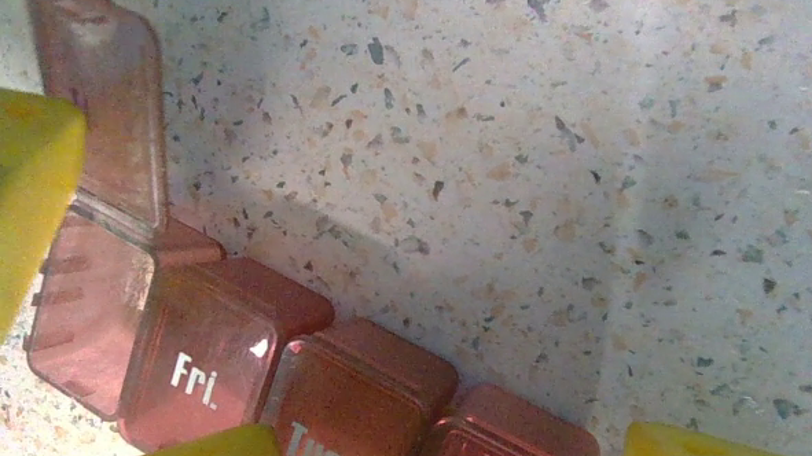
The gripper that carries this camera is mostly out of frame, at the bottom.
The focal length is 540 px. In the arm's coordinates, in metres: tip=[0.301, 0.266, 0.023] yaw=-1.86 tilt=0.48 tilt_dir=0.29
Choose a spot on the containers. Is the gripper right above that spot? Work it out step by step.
Containers: at (316, 396)
Going straight down, the gripper lands at: (449, 451)
Offset right in the image ≈ -0.021 m
Offset up in the image ≈ 0.010 m
Image right, in the arm's axes = (cos(yaw), sin(yaw)) = (cos(-1.86), sin(-1.86)) = (-0.285, -0.958)
Image up, in the arm's axes = (-sin(yaw), cos(yaw)) = (0.958, -0.285)
Move = offset right × image right + offset up × image up = -0.021 × (-0.285, -0.958) + 0.010 × (0.958, -0.285) = (0.016, 0.017) m
Goal = tip + move = (0.301, 0.266) + (0.016, 0.017) = (0.317, 0.283) m
Distance to move = √(0.016² + 0.017²) = 0.023 m
Lined up (within 0.02 m)? 0.023 ≥ 0.02, so no
